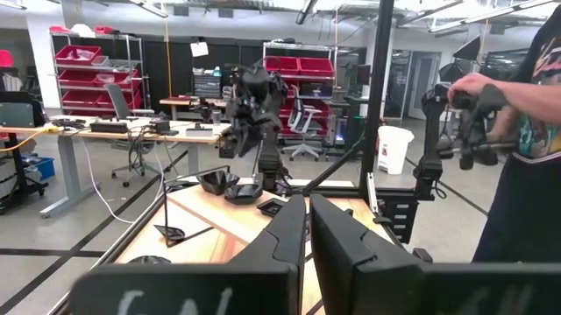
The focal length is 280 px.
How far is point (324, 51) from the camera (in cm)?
481.0
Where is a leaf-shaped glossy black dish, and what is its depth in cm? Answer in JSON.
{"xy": [219, 179], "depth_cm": 71.2}
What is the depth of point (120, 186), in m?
3.073
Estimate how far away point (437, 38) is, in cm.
512.8
